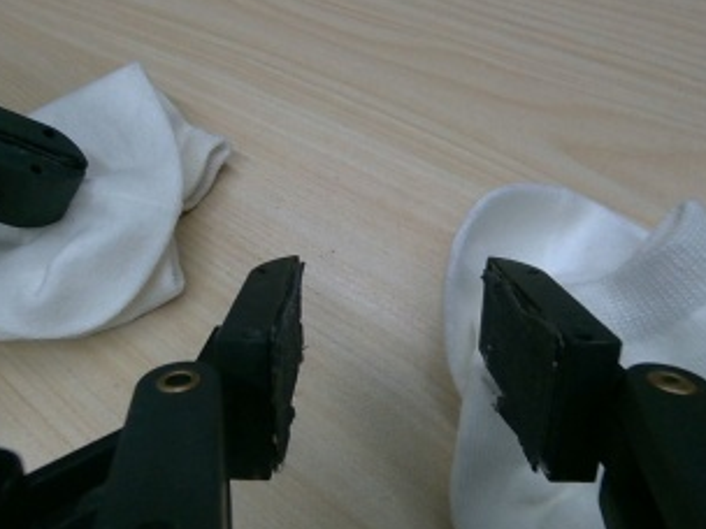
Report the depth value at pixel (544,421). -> 7.3 centimetres
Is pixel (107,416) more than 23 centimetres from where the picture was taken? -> No
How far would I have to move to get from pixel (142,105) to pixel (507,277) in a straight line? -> 13.7 centimetres
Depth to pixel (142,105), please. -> 16.8 centimetres
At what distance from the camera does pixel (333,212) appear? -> 16.3 centimetres
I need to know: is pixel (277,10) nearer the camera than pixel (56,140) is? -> No
